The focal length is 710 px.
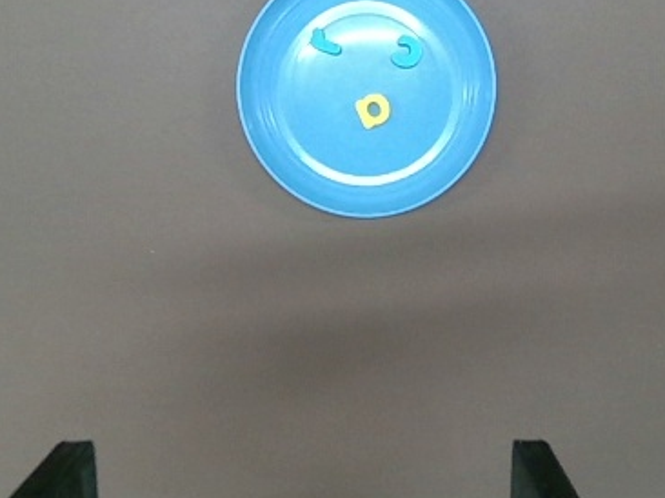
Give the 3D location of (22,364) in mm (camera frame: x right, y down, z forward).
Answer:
(-261, 96, 609)

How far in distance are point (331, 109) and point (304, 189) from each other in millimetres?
67

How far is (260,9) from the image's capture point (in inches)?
21.29

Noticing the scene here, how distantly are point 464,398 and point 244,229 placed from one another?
0.767 ft

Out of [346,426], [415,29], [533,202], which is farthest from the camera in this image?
[346,426]

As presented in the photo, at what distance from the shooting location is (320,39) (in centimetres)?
53.8

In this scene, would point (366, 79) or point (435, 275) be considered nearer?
point (366, 79)

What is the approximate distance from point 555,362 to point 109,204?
1.286 ft

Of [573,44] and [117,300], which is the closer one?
[573,44]

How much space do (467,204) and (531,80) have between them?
0.364 ft

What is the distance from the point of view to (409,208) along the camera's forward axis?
1.810ft

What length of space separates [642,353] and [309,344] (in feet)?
0.918

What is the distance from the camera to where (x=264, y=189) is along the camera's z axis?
1.876 ft

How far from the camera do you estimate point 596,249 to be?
57.5 cm

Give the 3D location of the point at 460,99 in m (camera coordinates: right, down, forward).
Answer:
(0.101, -0.118, 0.543)

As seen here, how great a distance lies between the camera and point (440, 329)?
0.593 meters

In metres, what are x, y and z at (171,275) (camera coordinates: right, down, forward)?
(-0.132, 0.021, 0.589)

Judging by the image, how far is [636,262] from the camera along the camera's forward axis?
57.7cm

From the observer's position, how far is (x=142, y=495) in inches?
24.88

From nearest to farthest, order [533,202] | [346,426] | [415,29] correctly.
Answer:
[415,29]
[533,202]
[346,426]

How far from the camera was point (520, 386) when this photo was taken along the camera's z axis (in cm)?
60.2

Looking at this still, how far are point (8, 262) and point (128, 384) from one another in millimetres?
142
